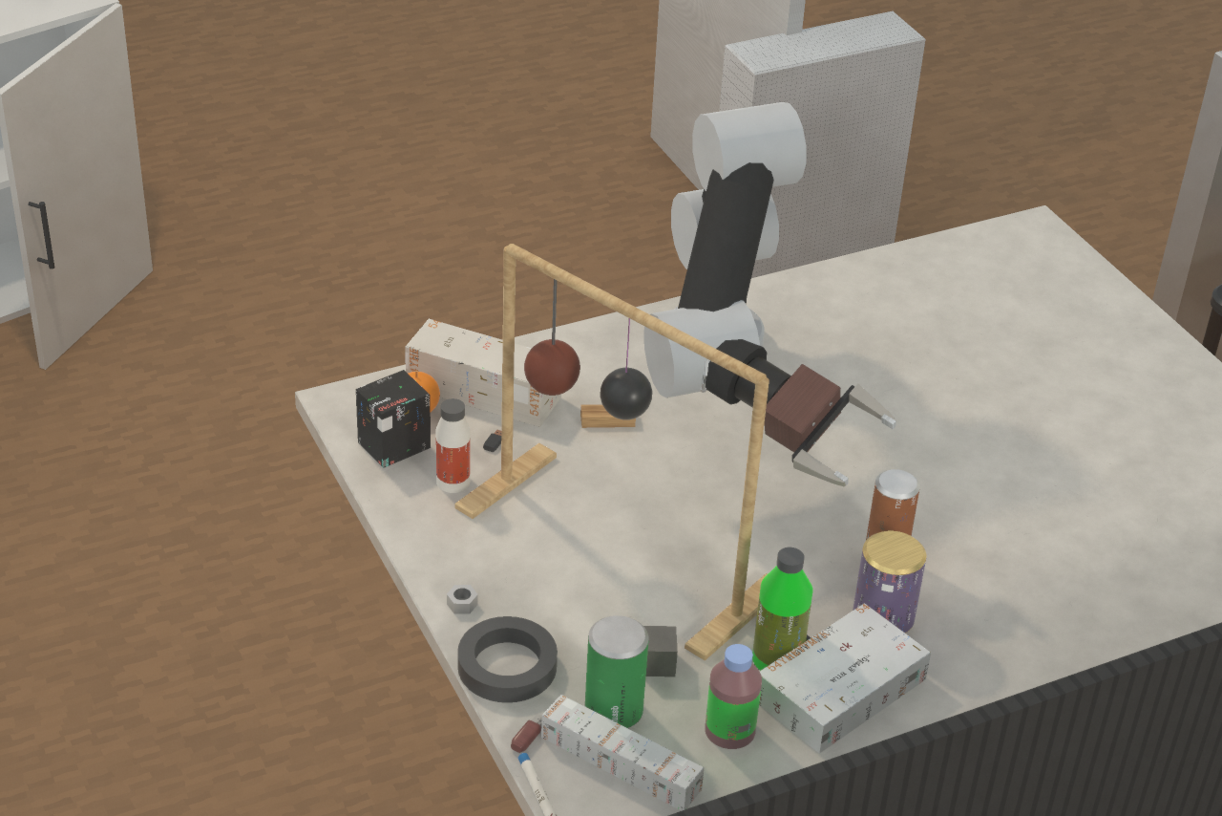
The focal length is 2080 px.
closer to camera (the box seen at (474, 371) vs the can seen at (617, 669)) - the can
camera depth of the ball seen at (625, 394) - 2.37 m
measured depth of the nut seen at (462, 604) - 2.45 m
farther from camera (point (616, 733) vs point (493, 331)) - point (493, 331)
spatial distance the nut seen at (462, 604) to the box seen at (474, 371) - 0.39 m
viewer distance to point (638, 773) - 2.24 m
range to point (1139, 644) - 2.46 m
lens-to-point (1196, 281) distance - 3.98 m
